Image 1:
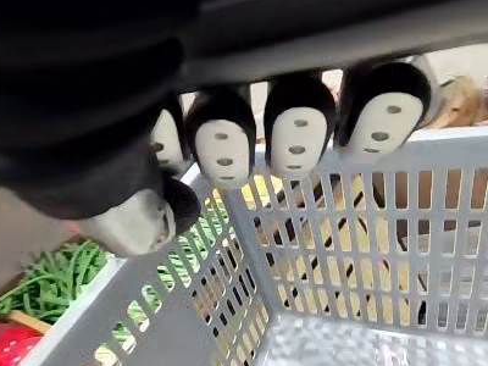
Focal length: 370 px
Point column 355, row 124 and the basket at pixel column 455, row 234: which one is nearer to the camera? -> Point column 355, row 124.
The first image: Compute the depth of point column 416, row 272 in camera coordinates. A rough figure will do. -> 0.29 meters.
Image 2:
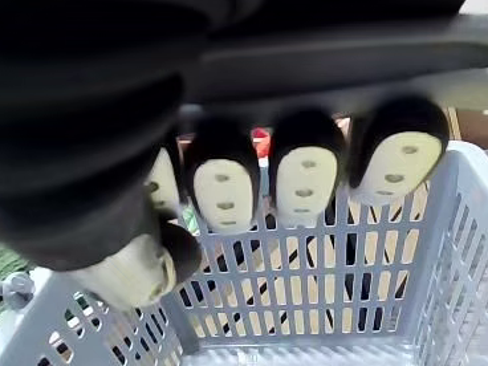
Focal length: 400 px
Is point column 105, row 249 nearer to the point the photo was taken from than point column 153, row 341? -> Yes.
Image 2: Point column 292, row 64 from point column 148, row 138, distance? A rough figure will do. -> 0.03 meters.
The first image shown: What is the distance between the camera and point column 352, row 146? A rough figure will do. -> 0.10 meters.
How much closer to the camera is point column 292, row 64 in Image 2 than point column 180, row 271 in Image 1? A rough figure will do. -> 0.21 meters.
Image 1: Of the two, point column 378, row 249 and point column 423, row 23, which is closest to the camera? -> Point column 423, row 23.
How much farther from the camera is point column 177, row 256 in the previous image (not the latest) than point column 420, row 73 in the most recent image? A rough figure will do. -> 0.20 meters.
